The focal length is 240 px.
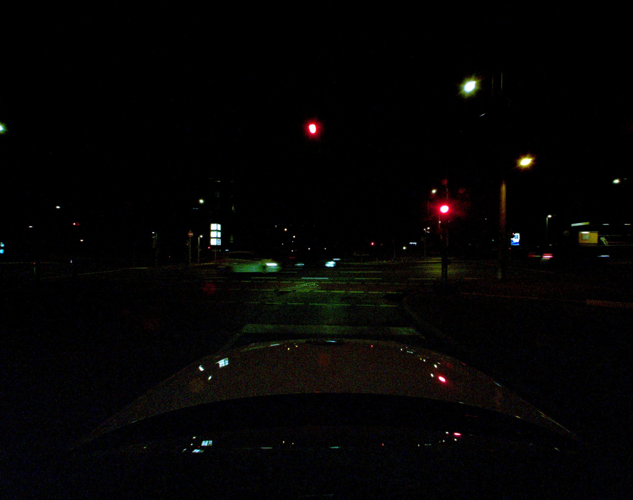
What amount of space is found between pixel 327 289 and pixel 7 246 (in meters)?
88.4

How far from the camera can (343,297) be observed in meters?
7.92

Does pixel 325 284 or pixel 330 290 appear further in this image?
pixel 325 284

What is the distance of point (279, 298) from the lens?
307 inches

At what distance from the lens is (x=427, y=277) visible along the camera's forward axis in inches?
539

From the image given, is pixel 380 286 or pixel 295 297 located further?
pixel 380 286

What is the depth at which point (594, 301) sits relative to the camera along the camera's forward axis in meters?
6.07

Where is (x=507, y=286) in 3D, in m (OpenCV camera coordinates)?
(7.03, 1.41, 8.95)

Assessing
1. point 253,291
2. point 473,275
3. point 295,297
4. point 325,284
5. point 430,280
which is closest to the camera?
point 295,297

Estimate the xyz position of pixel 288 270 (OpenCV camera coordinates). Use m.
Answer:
(-2.54, 1.70, 18.50)

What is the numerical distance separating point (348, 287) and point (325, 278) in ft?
11.0

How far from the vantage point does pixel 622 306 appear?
5558mm

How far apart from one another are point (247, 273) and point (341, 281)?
7413 mm

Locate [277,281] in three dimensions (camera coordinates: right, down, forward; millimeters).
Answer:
(-2246, 1644, 12104)

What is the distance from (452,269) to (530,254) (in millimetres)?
6631

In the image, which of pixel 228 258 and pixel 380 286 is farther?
pixel 228 258

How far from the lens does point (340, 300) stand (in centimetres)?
739

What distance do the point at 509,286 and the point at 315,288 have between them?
7.41 meters

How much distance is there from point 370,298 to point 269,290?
12.8ft

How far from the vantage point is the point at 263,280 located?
40.4 ft

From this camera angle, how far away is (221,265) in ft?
51.7

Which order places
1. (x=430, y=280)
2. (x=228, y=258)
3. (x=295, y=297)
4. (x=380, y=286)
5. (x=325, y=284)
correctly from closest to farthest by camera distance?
1. (x=295, y=297)
2. (x=380, y=286)
3. (x=325, y=284)
4. (x=430, y=280)
5. (x=228, y=258)

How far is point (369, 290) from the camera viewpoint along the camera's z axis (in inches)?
363
